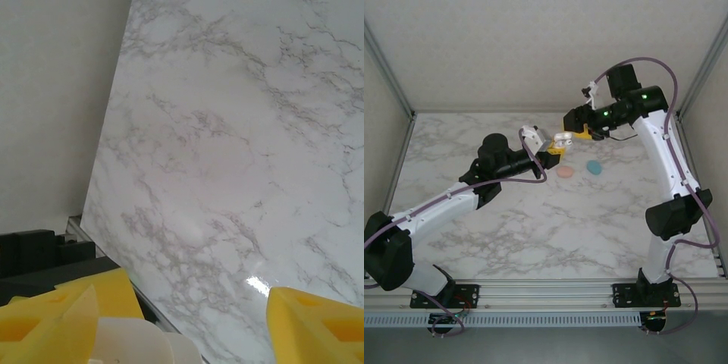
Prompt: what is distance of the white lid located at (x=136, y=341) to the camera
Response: 8.9 cm

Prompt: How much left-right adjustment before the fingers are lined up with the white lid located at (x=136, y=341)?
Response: left 1.3 cm

